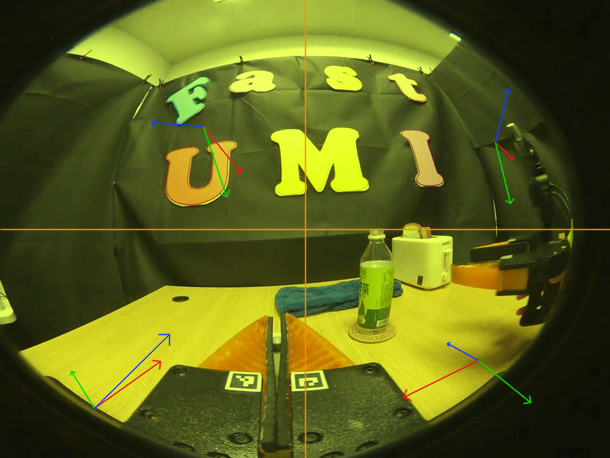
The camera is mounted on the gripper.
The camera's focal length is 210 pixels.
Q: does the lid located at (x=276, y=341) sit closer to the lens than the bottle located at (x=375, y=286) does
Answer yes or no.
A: Yes.
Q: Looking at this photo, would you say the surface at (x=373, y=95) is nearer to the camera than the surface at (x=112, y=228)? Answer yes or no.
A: No.
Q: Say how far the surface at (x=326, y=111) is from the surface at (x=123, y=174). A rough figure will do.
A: ~37 inches.
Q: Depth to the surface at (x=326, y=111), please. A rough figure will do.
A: ~29 inches.
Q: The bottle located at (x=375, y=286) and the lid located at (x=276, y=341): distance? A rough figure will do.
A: ~9 inches.
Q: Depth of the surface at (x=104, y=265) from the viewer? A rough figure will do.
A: ~19 inches.
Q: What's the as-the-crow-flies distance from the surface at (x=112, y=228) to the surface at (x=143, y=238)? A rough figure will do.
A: ~7 inches.
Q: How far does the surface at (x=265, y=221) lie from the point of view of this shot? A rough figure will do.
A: ~27 inches.
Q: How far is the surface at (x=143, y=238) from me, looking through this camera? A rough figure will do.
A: ~25 inches.
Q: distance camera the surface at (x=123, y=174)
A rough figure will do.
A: ~23 inches.
